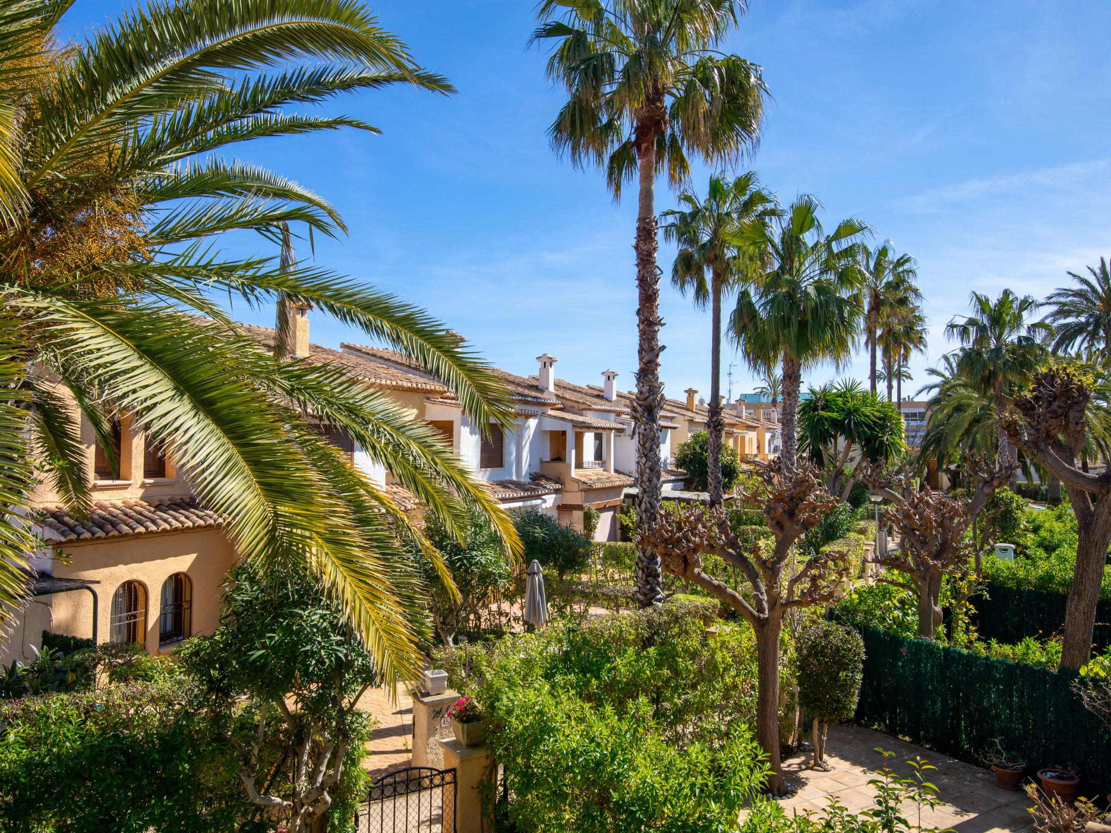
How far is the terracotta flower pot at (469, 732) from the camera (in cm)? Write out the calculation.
Edges: (453, 732), (482, 732)
Actual size ≈ 32.5 cm
Apparent size = 482 − 453 = 29 px
Focal length ≈ 680 px
Distance from the camera = focal length × actual size ÷ apparent size = 680 × 32.5 ÷ 29 = 762.1 cm
